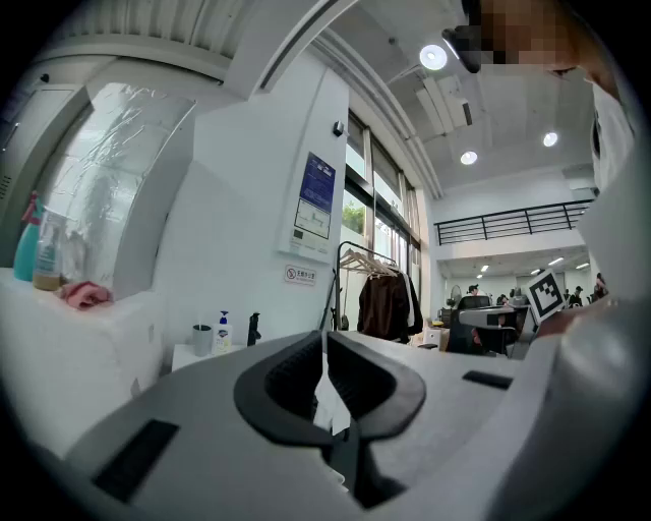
Question: How far away does the spot at (340, 203) sit from the point where this was shot? Give it in m.
Answer: 1.31

Question: How far away does the spot at (393, 284) sit from the point where this was shot? Give it in m.
Answer: 1.45

Question: How far away does the spot at (442, 326) sit from the point where this was shot? Give it in m.
Answer: 2.92

Question: How far away does the spot at (391, 187) sit from the point where this was shot? Give it in m.
Answer: 3.55

Question: How far away does the spot at (217, 331) sit from the point where this was shot? Give it in m.
Answer: 0.54

Question: How far away does the spot at (188, 199) sit from the point where this was shot? Give it in m.
Answer: 0.58

